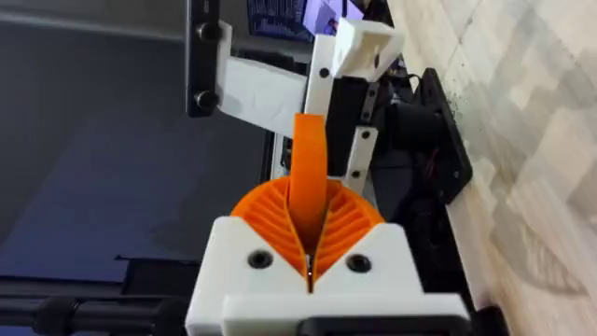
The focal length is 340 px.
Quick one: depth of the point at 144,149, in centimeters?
Roughly 273.6 cm.
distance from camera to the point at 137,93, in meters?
Roughly 3.061 m.
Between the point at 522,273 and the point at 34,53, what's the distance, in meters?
Roughly 4.024 m.
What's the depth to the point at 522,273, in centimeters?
Roughly 29.7 cm.
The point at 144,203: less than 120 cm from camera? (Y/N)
N.
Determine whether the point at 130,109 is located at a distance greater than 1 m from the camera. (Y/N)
Y.
